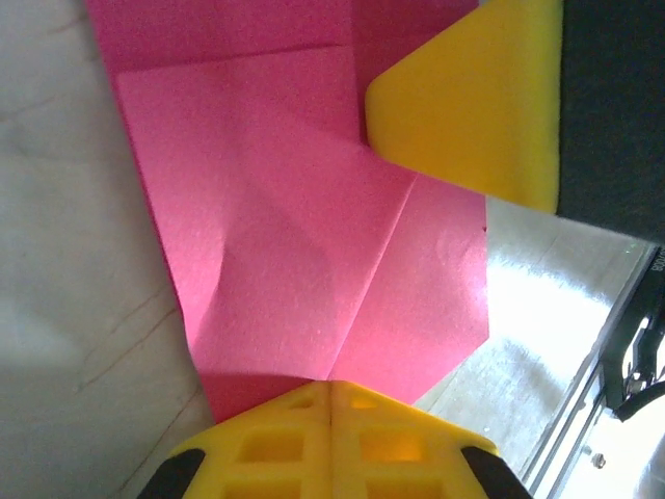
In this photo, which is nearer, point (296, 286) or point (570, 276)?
point (296, 286)

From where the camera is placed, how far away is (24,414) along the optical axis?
5.7cm

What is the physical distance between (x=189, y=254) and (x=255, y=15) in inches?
1.60

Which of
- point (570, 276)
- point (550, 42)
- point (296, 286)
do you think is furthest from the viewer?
point (570, 276)

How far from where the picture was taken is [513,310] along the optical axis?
15.1cm

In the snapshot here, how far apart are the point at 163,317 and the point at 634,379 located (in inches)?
11.69

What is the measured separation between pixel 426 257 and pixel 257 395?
55mm

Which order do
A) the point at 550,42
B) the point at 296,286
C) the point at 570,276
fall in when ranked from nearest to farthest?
the point at 550,42, the point at 296,286, the point at 570,276

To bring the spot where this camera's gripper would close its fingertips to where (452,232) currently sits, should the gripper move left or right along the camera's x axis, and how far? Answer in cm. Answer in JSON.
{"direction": "right", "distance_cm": 3.4}

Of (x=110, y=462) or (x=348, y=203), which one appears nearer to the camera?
(x=110, y=462)

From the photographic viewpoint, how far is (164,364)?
69 mm

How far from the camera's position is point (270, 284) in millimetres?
77

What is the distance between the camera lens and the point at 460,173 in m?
0.070

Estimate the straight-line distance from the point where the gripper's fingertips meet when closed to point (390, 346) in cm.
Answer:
2.2

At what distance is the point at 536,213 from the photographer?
0.149 metres

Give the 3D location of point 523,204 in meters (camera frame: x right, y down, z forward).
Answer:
(0.031, -0.007, 0.063)

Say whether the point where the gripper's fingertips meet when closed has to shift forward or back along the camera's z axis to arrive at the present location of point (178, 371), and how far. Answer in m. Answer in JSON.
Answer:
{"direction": "back", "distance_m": 0.022}

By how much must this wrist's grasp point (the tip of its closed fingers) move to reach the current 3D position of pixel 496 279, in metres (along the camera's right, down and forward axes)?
(0.057, -0.026, 0.045)

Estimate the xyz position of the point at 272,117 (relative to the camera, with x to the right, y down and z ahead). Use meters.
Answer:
(-0.009, -0.023, 0.071)

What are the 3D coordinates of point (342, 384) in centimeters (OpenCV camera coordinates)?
(0.3, 2.9, 8.8)

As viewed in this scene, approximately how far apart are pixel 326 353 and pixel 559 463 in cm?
20.4

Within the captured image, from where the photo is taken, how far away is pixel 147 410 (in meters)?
0.068

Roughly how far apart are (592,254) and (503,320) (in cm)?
8.5

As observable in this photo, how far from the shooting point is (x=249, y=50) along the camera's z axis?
0.067 m

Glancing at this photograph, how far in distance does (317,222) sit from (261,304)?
0.019m

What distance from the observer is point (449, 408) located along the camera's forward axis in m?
0.133

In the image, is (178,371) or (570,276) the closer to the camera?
(178,371)
